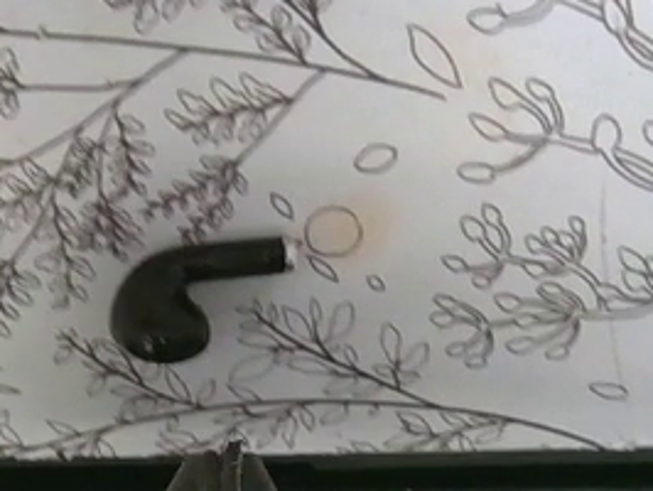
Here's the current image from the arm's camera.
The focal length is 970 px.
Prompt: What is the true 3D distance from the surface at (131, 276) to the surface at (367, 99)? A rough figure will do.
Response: 5 cm.

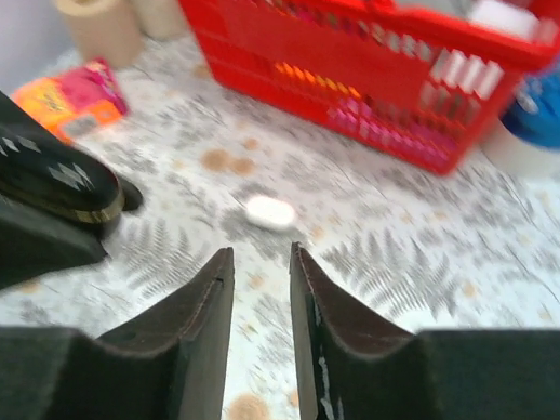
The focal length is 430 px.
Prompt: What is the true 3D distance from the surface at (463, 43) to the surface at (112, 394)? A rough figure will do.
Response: 38 cm.

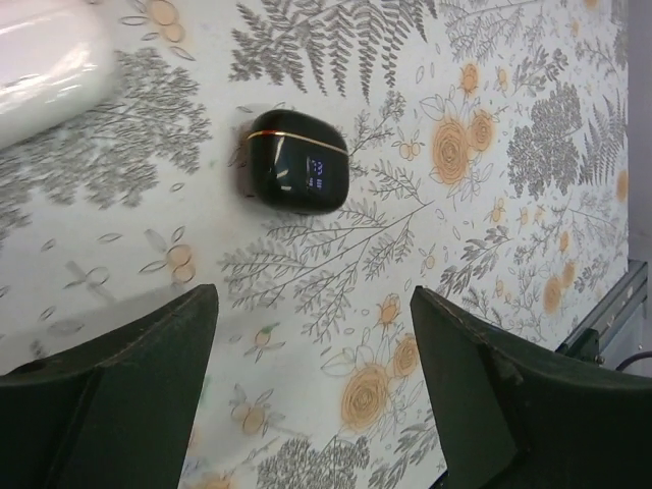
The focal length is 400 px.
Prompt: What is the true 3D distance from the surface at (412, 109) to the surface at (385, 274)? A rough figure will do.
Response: 10 cm.

